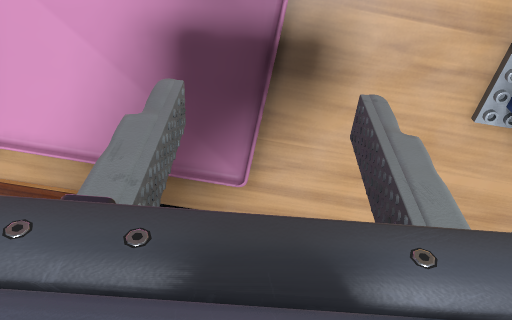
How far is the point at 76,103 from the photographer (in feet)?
1.006

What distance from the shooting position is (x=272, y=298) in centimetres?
6.3

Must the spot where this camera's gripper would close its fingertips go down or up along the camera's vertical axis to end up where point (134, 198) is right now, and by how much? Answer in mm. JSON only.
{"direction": "down", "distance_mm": 29}

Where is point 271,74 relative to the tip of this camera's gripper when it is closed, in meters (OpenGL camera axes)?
(0.005, 0.039, -0.119)

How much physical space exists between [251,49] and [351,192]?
154mm

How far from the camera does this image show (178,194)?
1.183ft

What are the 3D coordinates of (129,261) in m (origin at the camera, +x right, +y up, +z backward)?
(-0.021, -0.017, -0.067)

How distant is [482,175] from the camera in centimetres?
34.0

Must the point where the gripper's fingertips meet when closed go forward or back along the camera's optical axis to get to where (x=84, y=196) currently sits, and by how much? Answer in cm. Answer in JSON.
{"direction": "back", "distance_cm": 7.0}

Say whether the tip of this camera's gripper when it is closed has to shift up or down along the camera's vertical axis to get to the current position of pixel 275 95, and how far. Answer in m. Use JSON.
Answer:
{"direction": "up", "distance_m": 0.028}

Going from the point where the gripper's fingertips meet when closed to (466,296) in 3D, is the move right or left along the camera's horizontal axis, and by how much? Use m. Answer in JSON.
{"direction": "right", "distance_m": 0.028}

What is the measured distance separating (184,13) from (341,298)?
0.791 feet

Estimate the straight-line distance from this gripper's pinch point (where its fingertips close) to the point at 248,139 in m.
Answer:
0.159

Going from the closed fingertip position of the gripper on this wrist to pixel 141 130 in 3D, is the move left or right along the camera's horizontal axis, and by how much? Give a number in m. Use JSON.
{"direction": "left", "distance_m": 0.040}

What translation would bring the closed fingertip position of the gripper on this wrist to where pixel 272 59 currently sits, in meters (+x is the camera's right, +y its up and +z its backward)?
(0.005, 0.047, -0.112)

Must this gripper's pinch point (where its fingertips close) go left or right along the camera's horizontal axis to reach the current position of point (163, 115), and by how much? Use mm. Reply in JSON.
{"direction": "left", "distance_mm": 36}

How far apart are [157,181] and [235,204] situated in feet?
0.816

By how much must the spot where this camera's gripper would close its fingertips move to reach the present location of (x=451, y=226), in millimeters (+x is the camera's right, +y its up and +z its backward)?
(41, -36, 64)

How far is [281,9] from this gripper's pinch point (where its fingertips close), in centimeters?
12.0

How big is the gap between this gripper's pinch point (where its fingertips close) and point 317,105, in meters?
0.151
